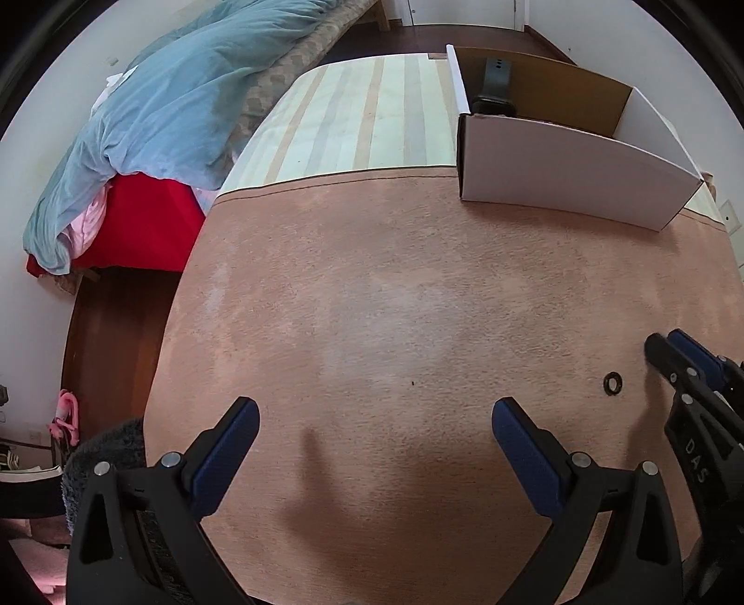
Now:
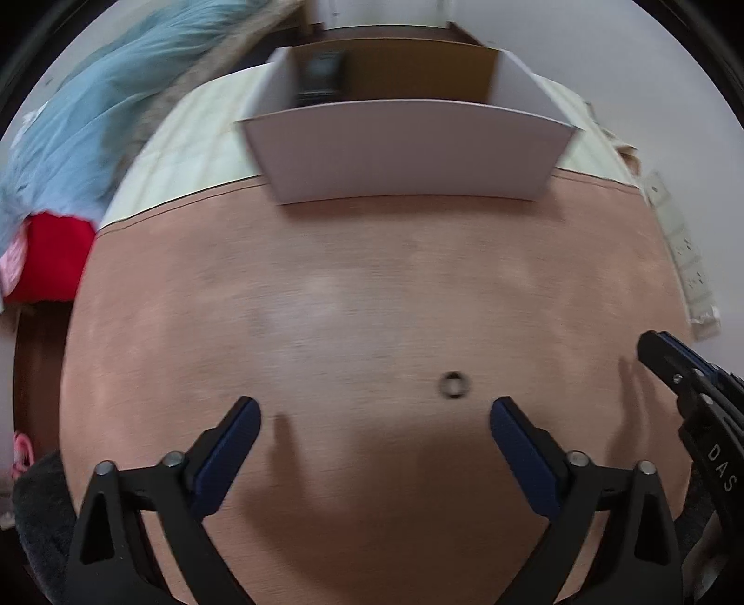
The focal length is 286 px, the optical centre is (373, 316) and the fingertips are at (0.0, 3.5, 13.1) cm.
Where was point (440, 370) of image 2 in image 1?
[604, 370]
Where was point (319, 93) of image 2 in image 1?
[499, 100]
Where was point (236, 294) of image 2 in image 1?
[426, 282]
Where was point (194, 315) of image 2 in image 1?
[373, 297]
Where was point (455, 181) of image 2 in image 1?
[611, 208]
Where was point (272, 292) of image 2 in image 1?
[468, 285]
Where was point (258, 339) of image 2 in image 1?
[454, 329]
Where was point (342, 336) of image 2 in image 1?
[534, 334]
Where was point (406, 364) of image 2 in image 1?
[580, 363]
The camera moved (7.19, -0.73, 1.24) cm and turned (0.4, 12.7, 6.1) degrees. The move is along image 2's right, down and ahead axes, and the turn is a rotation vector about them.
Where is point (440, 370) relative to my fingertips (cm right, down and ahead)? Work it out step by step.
Same point in image 1: (604, 370)
Lens distortion: too large to triangulate
Depth by eye ≈ 13.7 cm
Right of the camera = (x − centre x) × depth / focal length = (440 − 373) × 13.7 / 286 = 3.2 cm
Down from the camera = (y − centre y) × depth / focal length = (370 − 316) × 13.7 / 286 = 2.6 cm
Offset = (right, down, depth) − fingertips = (3.2, 2.6, 13.7) − (0.0, 3.5, 13.1) = (3.2, -0.9, 0.6) cm
Between the fingers? maybe
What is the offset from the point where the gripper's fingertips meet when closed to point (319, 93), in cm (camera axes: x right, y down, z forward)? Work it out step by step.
Same point in image 1: (499, 100)
Lens distortion: too large to triangulate
Depth by eye ≈ 14.5 cm
Right of the camera ≈ -3.6 cm
Down from the camera ≈ -14.8 cm
Offset = (right, down, depth) − fingertips = (-3.6, -14.8, 14.5) − (0.0, 3.5, 13.1) = (-3.6, -18.3, 1.4) cm
Between the fingers? no
